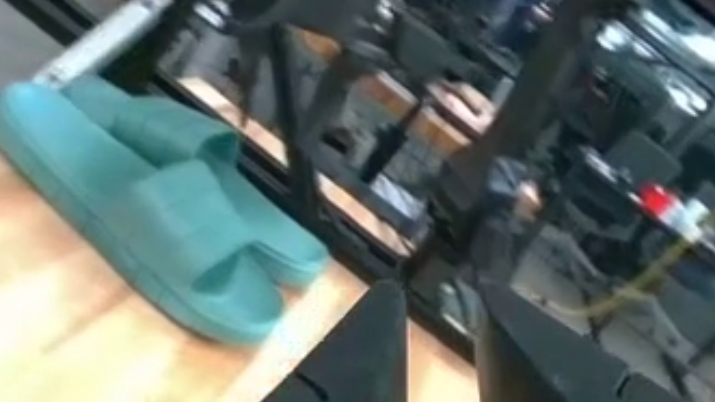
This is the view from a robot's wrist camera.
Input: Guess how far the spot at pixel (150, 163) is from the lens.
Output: 571 mm
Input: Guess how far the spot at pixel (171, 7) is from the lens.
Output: 680 mm
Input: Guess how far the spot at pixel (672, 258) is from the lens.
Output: 3994 mm
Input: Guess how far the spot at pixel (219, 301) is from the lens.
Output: 473 mm
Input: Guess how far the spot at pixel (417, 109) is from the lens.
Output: 1725 mm
